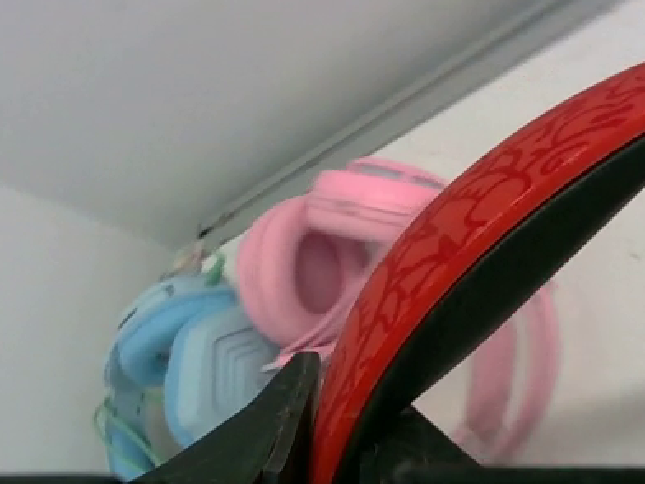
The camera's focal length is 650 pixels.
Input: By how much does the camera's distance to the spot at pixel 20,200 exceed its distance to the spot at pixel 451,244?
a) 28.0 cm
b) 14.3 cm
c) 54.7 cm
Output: c)
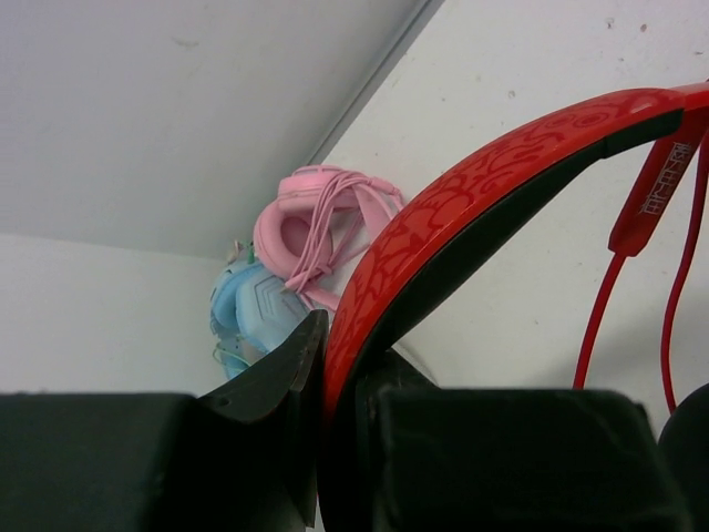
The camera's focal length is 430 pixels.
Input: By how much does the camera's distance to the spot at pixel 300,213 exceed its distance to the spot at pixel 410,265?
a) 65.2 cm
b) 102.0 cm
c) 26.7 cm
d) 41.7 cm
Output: d)
